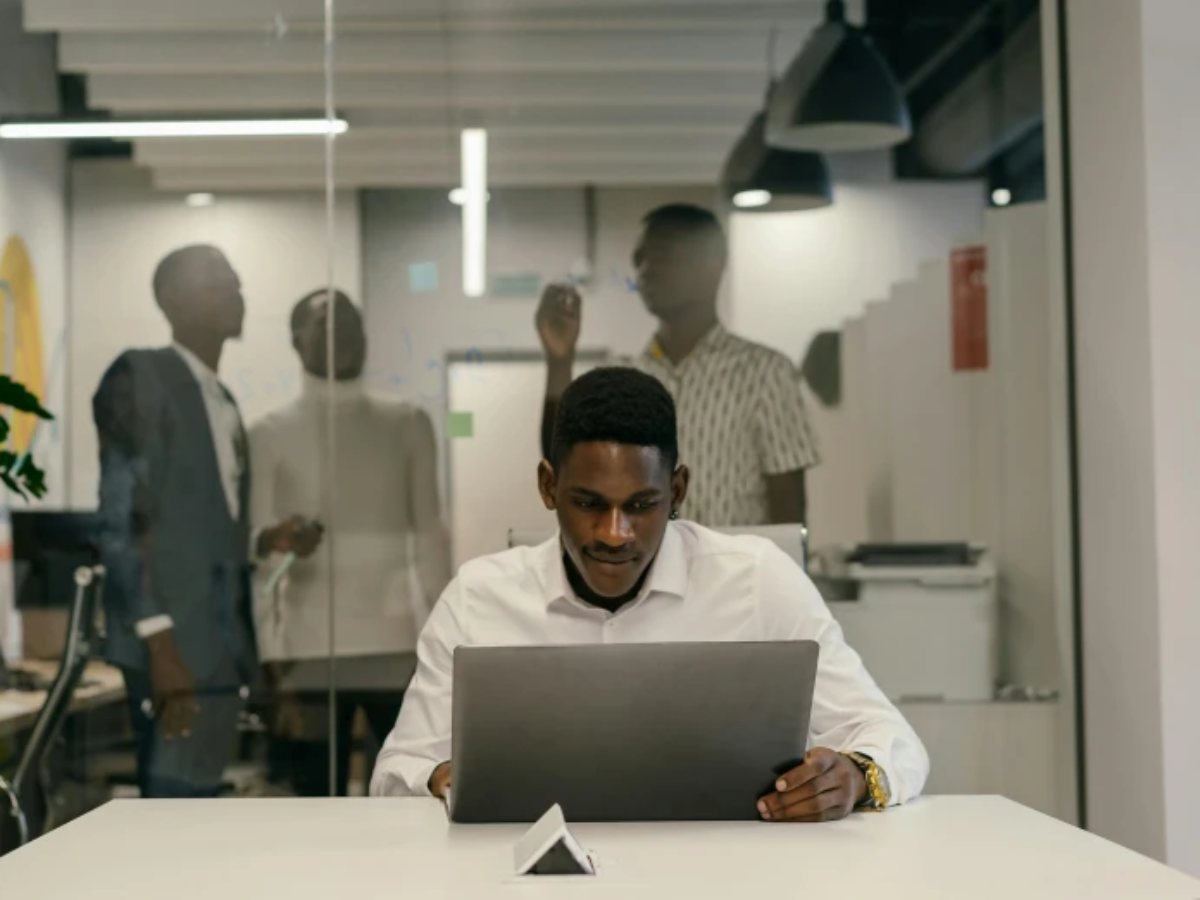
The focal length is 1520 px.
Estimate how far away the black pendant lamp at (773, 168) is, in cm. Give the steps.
Endpoints: (721, 180), (831, 180)
True span ≈ 29.5 cm
Span in the image = 831 − 721 = 110 px
Depth = focal length × true span ÷ span in the image = 1520 × 29.5 ÷ 110 = 407.6 cm
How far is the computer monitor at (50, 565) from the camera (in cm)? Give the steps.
Endpoints: (54, 510), (54, 607)
True span ≈ 25.4 cm
Span in the image = 607 − 510 = 97 px
Depth = focal length × true span ÷ span in the image = 1520 × 25.4 ÷ 97 = 398.0 cm
